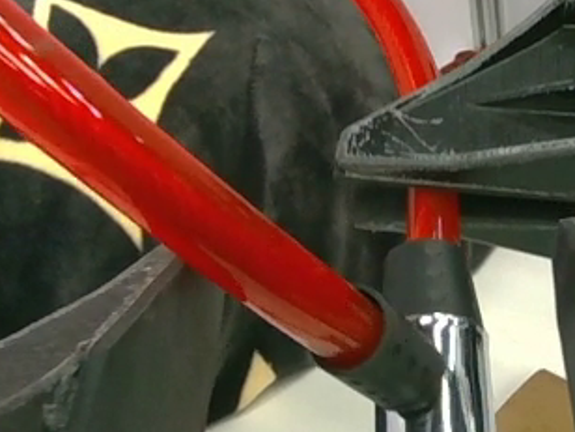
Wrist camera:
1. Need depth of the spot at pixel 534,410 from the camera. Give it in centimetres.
Its depth is about 46.3 centimetres.
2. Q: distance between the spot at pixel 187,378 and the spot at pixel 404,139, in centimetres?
About 9.0 centimetres, straight-line.
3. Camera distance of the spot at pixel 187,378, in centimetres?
About 12.6 centimetres.
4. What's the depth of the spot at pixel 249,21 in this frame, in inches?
About 20.0 inches.
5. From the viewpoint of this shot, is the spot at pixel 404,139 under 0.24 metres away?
Yep
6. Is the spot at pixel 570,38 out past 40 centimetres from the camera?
Nope
